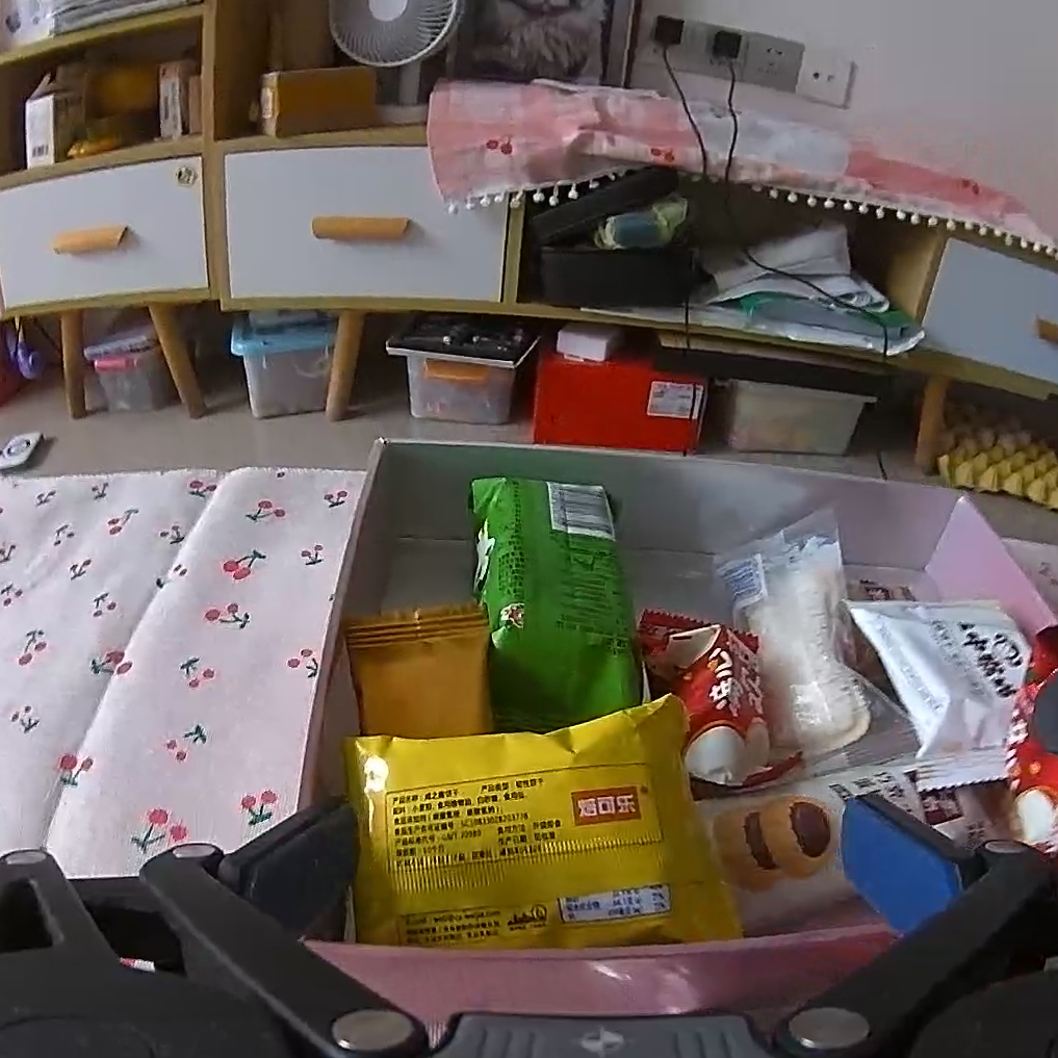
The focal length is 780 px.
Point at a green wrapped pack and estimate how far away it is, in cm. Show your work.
Position in the image: (555, 601)
Opposite edges: (484, 609), (625, 589)
Span in the image = sqrt((625 - 484)**2 + (609 - 589)**2) = 142 px
Physical span ~ 4.3 cm
Depth = focal length * physical span / span in the image = 780 * 4.3 / 142 = 23.6 cm
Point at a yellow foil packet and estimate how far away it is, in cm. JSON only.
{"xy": [532, 832], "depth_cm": 16.4}
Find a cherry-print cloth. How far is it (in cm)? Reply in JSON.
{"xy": [33, 644], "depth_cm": 23.7}
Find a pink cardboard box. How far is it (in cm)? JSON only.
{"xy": [985, 550], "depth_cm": 30.2}
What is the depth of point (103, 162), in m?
0.717
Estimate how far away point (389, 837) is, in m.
0.165
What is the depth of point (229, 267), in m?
0.845
